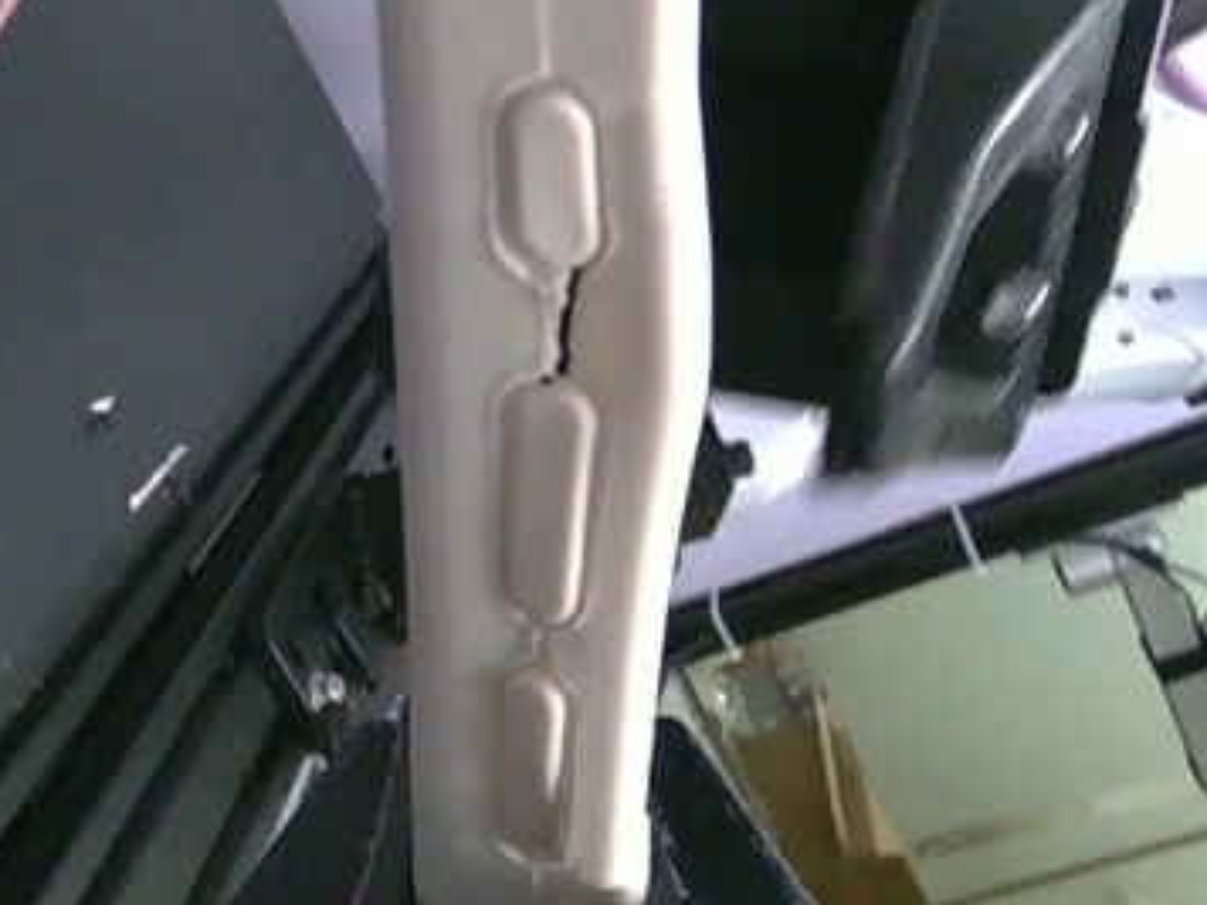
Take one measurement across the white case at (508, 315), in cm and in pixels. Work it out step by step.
Physical span: about 1.4 cm
Endpoints: (398, 315), (710, 315)
Span in pixels = 710 - 398 = 312 px
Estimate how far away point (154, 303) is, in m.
0.463
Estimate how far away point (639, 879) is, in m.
0.068
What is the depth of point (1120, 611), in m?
3.252
